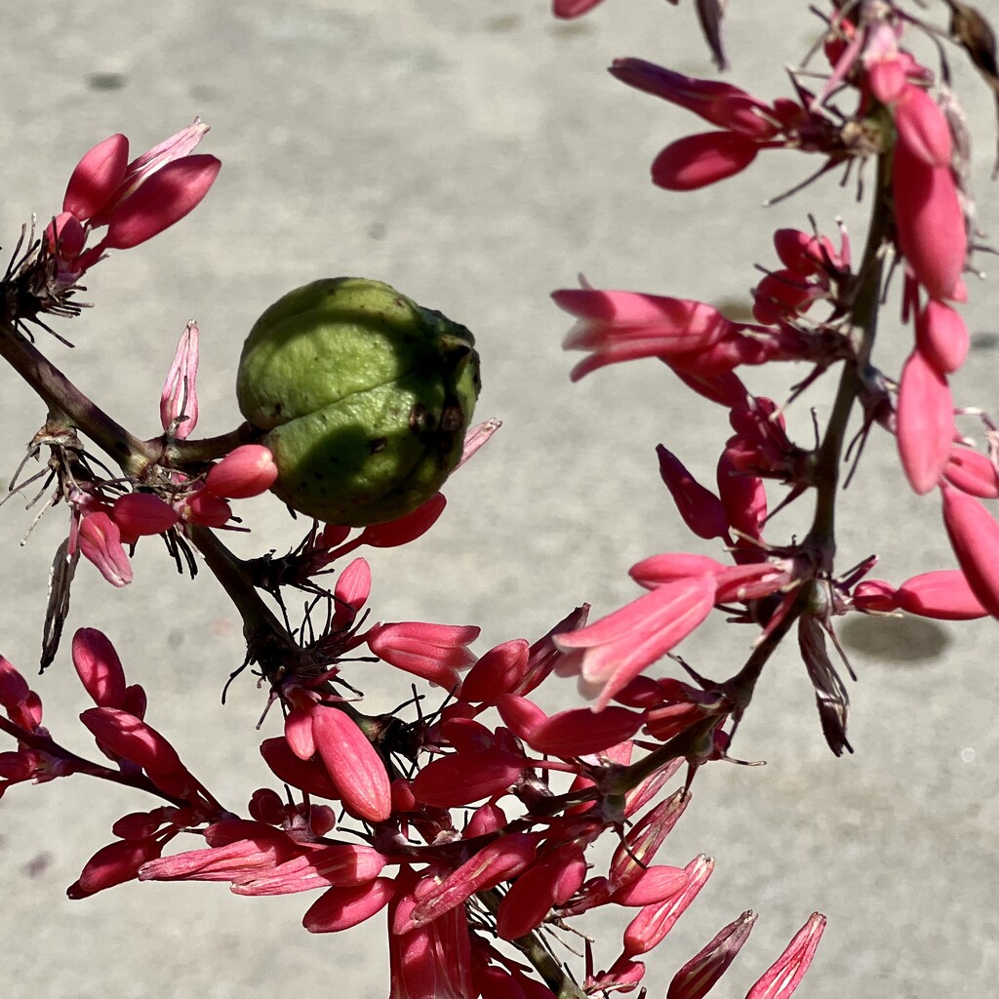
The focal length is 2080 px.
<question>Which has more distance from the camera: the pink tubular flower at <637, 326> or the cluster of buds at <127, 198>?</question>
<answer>The cluster of buds.</answer>
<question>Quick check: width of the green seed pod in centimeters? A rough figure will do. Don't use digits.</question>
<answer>Three centimetres.</answer>
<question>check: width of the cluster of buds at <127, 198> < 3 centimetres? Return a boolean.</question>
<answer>True</answer>
